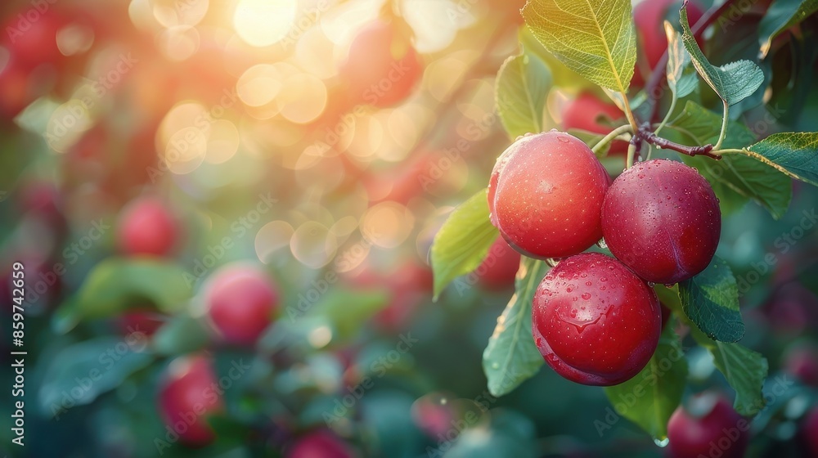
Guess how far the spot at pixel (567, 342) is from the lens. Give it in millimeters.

295

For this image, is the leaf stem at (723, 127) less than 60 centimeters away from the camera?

Yes.

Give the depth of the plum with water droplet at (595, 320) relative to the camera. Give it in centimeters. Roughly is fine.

29

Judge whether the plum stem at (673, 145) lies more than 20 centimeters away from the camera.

Yes.

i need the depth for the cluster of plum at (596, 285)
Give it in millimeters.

291

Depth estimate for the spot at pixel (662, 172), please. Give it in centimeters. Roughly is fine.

29

